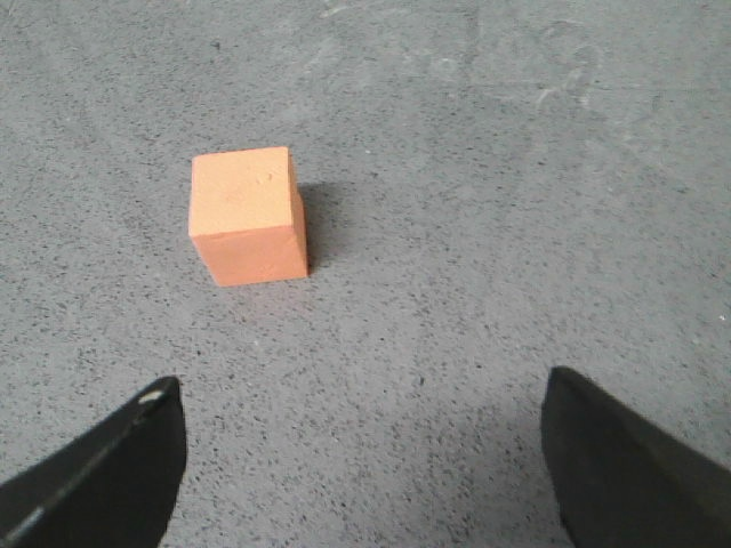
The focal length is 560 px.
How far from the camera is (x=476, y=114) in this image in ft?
1.453

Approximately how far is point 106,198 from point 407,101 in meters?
0.242

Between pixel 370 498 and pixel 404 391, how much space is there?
0.203 feet

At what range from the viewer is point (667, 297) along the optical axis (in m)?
0.356

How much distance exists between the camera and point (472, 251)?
379 mm

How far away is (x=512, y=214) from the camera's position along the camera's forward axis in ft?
1.290

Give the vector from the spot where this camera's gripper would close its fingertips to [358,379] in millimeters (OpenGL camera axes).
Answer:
(-5, -39, -220)

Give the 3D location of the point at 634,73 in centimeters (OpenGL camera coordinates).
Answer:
(22.0, 15.1, -45.8)

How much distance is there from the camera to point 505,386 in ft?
1.085

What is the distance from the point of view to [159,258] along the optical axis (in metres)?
0.388

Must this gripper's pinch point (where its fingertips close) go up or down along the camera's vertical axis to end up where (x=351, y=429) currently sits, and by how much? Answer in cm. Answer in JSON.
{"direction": "down", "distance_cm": 6.5}

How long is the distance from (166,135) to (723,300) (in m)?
0.410

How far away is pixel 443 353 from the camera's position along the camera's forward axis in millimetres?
343

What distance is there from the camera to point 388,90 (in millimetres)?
461

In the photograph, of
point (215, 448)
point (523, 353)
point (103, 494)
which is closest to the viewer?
point (103, 494)

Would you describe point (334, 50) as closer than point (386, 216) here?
No

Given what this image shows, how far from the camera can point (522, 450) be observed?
1.025 feet

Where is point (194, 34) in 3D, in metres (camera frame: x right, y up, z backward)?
(-0.150, 0.202, -0.507)

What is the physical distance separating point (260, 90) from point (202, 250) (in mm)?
189

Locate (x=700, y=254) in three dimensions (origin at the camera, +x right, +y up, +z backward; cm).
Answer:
(22.1, 0.4, -37.0)

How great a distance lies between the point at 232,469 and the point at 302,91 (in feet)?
0.975

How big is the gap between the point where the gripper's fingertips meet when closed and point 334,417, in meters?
0.219

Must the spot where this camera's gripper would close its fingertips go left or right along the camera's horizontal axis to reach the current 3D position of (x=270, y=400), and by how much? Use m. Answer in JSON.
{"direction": "left", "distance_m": 0.057}

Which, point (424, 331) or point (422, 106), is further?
point (422, 106)

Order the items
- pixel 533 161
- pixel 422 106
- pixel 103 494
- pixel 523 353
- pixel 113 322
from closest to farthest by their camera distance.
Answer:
pixel 103 494 → pixel 523 353 → pixel 113 322 → pixel 533 161 → pixel 422 106

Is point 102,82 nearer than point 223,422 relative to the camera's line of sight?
No

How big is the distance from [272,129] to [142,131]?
104 mm
